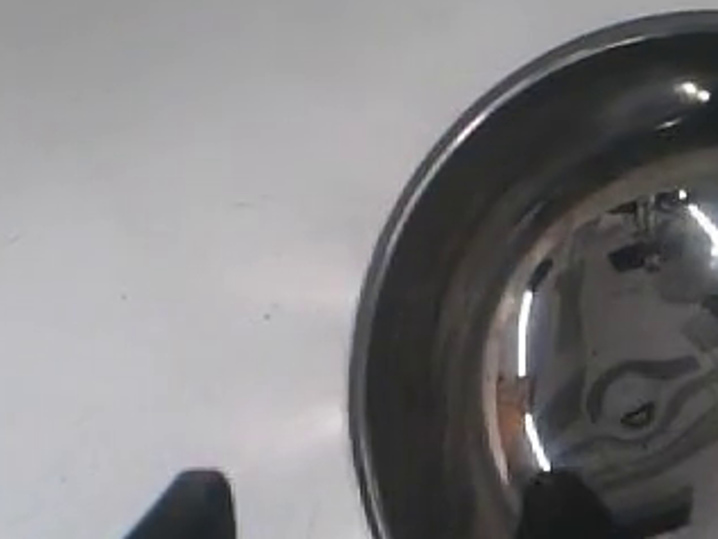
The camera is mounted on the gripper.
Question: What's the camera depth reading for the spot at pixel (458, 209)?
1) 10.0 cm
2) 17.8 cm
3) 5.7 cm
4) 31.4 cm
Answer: 2)

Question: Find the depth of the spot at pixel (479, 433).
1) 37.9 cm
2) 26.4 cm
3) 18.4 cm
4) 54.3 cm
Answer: 3)

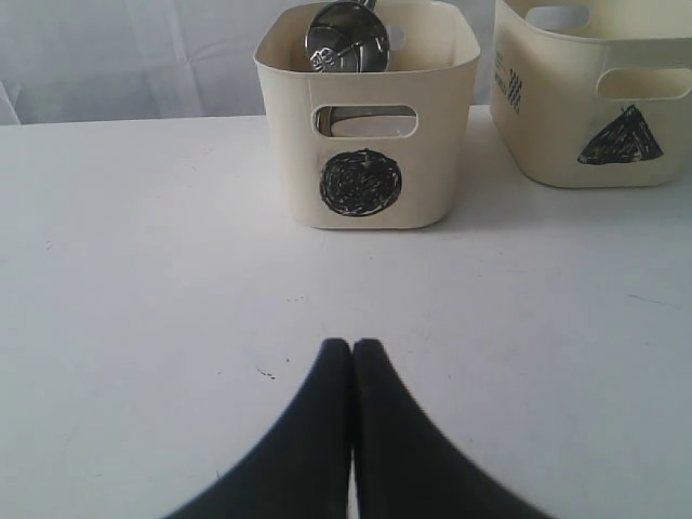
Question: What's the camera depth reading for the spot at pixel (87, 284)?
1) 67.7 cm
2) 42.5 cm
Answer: 2)

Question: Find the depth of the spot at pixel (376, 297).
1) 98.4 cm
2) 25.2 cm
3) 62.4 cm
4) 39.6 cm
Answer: 4)

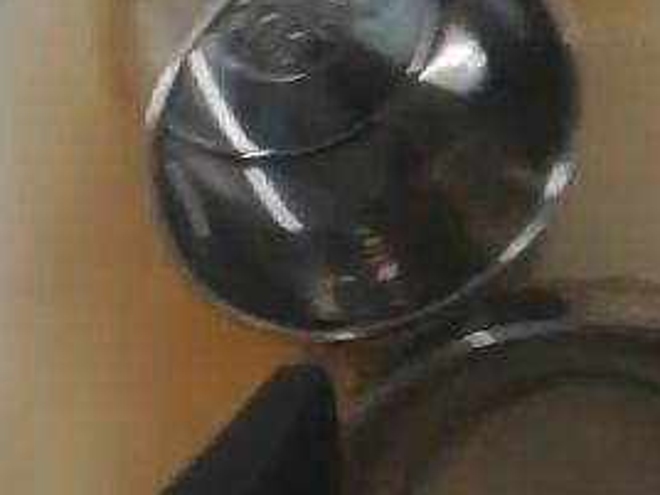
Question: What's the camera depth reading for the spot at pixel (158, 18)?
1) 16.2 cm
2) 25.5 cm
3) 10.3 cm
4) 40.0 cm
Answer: 2)

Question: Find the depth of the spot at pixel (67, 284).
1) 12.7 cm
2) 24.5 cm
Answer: 2)

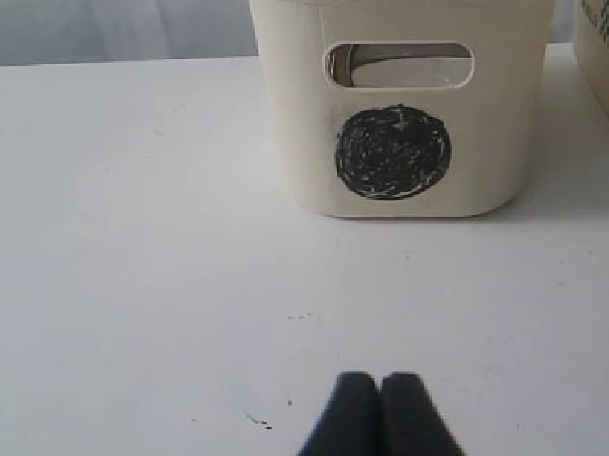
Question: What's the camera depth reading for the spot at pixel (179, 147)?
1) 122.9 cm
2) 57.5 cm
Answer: 2)

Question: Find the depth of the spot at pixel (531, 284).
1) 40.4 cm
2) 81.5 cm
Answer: 1)

